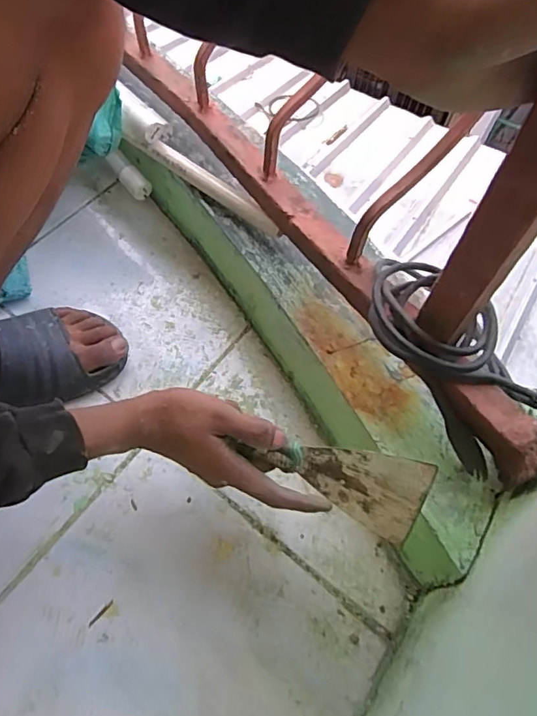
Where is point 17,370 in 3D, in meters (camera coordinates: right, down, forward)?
(-0.248, 0.012, 0.491)

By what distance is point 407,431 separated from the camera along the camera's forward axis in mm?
458

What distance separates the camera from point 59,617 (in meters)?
0.459

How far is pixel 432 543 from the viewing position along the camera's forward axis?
43.4 cm

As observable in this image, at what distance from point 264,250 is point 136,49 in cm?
32.7

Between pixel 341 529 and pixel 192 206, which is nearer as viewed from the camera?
pixel 341 529

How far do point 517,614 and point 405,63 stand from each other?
291 mm

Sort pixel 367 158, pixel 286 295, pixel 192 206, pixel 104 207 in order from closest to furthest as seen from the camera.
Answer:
pixel 286 295 → pixel 192 206 → pixel 104 207 → pixel 367 158

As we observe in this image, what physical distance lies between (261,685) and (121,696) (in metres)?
0.113

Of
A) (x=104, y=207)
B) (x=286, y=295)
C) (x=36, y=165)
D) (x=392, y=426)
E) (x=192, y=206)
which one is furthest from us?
(x=104, y=207)

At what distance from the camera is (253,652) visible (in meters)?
0.466

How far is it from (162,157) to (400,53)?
40.8 cm

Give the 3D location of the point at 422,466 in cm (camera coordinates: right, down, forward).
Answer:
(11.0, 7.6, 40.1)

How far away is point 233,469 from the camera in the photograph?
1.367 ft

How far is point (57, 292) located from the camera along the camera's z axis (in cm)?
61.7

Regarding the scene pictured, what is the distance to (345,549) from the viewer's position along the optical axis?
1.670 feet

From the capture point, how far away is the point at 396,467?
16.15 inches

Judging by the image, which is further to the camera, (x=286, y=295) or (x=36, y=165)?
(x=286, y=295)

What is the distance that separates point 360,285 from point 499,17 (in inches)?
10.56

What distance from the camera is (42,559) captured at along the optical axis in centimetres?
47.7

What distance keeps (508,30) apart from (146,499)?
0.464 m

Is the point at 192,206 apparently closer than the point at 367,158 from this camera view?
Yes

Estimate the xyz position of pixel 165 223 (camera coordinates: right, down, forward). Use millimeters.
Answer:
(-143, -186, 683)
